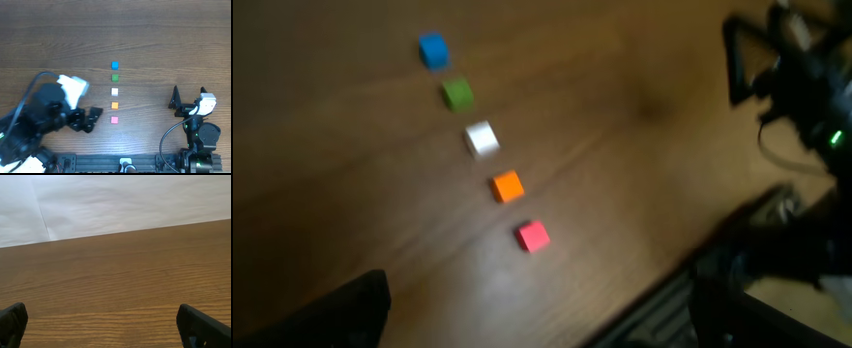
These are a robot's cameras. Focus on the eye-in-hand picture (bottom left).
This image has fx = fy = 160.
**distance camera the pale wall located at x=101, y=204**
It's roughly 0.568 metres from the lens.

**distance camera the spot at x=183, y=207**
It's roughly 0.602 metres from the lens.

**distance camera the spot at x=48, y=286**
It's roughly 0.388 metres from the lens.

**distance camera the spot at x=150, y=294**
It's roughly 0.340 metres from the lens.

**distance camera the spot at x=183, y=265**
It's roughly 0.416 metres from the lens.

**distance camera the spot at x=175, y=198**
It's roughly 0.582 metres from the lens.

